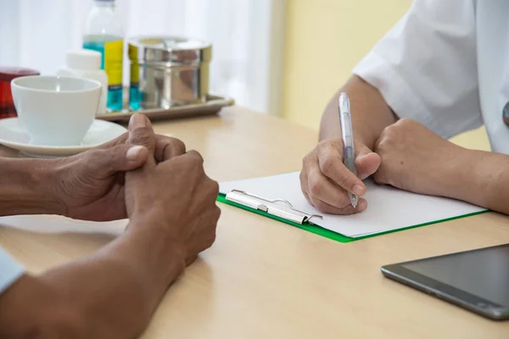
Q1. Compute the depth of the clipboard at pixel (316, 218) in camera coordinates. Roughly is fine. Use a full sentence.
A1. Seen from the camera, the clipboard at pixel (316, 218) lies at a depth of 1.4 metres.

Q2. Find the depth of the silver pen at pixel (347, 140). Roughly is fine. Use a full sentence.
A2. In this image, the depth of the silver pen at pixel (347, 140) is roughly 1.4 metres.

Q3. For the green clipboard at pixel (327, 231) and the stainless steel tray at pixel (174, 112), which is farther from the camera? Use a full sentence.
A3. When the green clipboard at pixel (327, 231) and the stainless steel tray at pixel (174, 112) are compared by camera distance, the farther is the stainless steel tray.

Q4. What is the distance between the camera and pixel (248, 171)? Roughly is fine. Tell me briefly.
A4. The depth at pixel (248, 171) is 1.6 metres.

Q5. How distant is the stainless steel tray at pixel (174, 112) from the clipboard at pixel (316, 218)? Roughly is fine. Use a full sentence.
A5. From the clipboard at pixel (316, 218) to the stainless steel tray at pixel (174, 112) it is 0.6 metres.

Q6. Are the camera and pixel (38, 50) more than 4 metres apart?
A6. No.

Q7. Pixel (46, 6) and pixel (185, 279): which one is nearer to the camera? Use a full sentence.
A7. Weighing pixel (46, 6) against pixel (185, 279) for camera distance, the nearer is pixel (185, 279).

